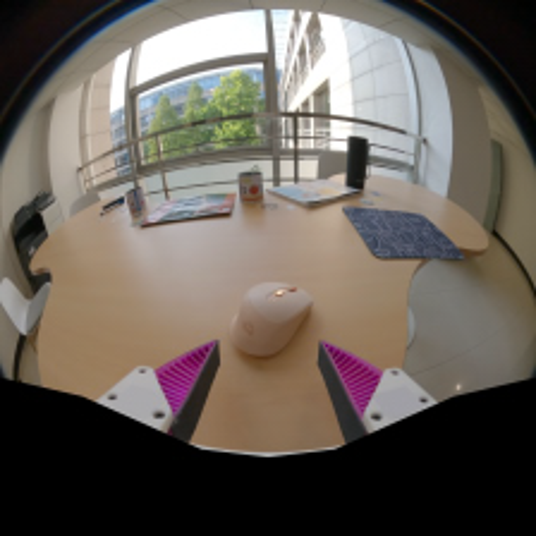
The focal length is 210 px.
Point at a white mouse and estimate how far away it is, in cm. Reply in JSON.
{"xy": [269, 314], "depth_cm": 21.2}
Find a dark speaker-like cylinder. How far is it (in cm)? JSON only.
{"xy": [357, 147], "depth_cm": 62.9}
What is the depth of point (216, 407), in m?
0.163
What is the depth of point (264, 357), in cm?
21.1
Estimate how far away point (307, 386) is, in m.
0.180
